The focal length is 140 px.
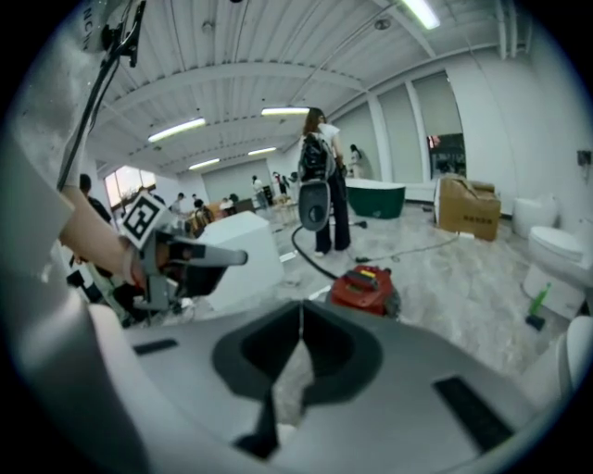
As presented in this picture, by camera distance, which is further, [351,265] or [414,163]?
[414,163]

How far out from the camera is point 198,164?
4549 millimetres

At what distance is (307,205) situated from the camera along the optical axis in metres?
1.300

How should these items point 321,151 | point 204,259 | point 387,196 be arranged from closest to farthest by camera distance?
1. point 204,259
2. point 321,151
3. point 387,196

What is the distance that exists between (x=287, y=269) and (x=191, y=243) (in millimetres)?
1380

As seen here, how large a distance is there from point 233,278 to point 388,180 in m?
3.700

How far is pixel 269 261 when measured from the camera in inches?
48.57

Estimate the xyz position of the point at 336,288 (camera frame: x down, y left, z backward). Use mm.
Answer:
(214, -139, -505)

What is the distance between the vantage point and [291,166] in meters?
6.482

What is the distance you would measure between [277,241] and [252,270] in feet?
3.894

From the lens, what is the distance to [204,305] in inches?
44.49

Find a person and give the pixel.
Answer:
[339, 205]

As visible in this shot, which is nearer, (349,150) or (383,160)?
(383,160)

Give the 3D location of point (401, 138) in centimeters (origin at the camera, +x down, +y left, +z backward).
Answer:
(-206.6, -220.5, -228.9)

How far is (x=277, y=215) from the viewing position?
435.2cm

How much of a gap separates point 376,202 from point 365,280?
6.672ft

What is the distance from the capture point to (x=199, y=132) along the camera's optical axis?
9.322 feet

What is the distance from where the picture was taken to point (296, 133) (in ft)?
17.107
